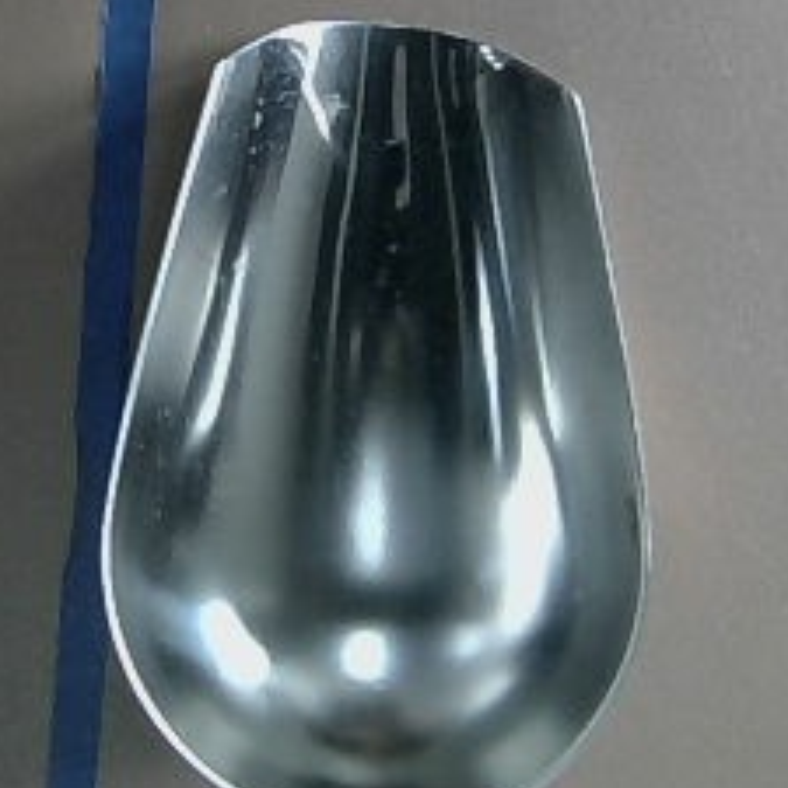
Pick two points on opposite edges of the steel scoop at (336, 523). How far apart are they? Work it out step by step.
Physical size ≈ 9.9 cm
Opposite edges: (115, 479), (643, 584)
Apparent size = sqrt((643 - 115)^2 + (584 - 479)^2) = 538 px
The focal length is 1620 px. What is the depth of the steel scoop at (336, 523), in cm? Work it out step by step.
Depth = focal length * physical size / apparent size = 1620 * 9.9 / 538 = 29.8 cm
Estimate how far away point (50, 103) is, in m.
0.321
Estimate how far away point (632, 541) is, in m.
0.299
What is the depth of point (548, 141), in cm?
31.0
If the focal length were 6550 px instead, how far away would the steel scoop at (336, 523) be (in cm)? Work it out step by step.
Depth = focal length * physical size / apparent size = 6550 * 9.9 / 538 = 120.5 cm
